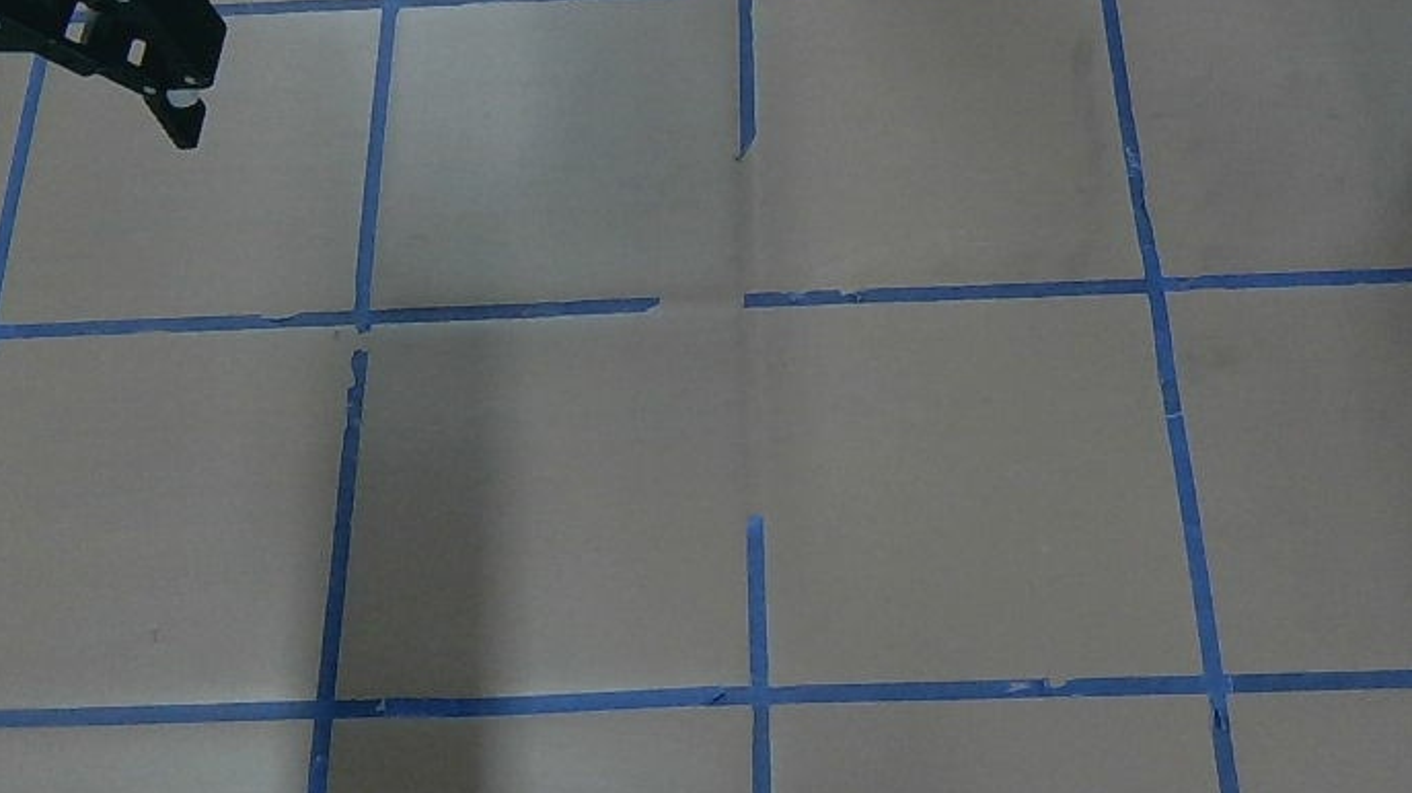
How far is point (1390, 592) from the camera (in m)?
0.793
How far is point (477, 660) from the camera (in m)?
0.800
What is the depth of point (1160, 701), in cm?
77.0
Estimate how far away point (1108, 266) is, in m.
0.881
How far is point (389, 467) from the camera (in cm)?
85.6
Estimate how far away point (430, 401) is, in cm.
86.9
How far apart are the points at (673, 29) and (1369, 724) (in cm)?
59.7
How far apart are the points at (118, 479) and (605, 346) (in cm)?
30.2
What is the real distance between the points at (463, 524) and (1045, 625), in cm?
33.5
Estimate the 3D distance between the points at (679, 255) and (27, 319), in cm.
41.3
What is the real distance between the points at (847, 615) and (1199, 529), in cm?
20.5
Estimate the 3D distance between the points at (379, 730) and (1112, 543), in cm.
42.2
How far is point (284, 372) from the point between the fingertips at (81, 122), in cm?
32.3
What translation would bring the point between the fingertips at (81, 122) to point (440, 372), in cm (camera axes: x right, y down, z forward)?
9.0, 11.2, 29.0
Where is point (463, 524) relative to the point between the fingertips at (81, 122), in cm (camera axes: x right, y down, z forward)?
11.0, 19.9, 25.2
